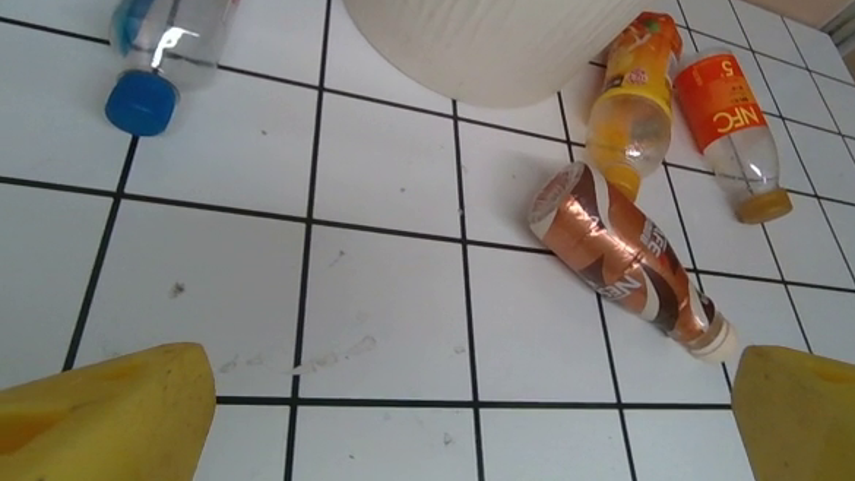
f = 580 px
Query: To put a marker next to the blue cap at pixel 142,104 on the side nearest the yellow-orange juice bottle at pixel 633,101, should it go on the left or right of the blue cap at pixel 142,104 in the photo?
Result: right
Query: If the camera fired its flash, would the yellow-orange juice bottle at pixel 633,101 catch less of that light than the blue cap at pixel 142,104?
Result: yes
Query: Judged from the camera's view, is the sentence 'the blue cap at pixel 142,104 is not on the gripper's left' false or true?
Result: false
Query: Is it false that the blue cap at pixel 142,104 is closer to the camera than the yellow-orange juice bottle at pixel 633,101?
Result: no
